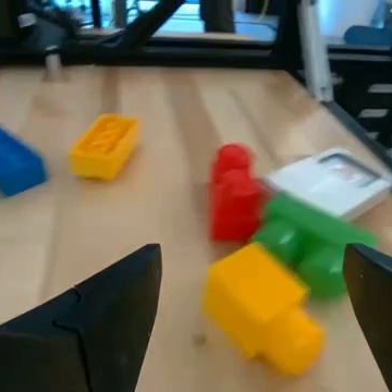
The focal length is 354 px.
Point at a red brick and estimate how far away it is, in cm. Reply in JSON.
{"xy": [234, 194], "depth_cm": 21.0}
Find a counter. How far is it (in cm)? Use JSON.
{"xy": [171, 131], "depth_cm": 33.2}
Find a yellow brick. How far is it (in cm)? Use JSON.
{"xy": [262, 311], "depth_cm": 15.3}
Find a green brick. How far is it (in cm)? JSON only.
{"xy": [311, 245], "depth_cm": 19.9}
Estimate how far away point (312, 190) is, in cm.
24.5
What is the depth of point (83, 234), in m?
0.218
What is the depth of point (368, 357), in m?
0.173
